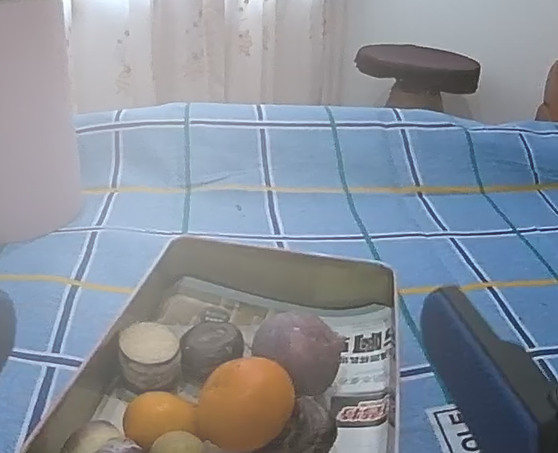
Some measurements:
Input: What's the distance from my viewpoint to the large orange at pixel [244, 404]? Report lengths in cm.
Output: I'd say 20.5 cm.
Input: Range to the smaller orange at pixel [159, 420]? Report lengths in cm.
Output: About 21.2 cm from the camera.
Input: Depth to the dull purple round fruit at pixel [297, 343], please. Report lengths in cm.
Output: Estimated at 24.5 cm.
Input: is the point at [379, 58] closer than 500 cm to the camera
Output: yes
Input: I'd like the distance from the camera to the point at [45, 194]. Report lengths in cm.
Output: Around 38.7 cm.
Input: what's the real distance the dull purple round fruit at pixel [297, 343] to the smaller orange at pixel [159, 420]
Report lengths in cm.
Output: Approximately 7.8 cm.
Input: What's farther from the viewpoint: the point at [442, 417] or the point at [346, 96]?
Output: I think the point at [346, 96].
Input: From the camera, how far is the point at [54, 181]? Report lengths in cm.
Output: Around 39.1 cm.
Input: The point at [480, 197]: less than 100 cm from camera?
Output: yes
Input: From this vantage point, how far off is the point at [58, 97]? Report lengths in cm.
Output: The depth is 37.2 cm.
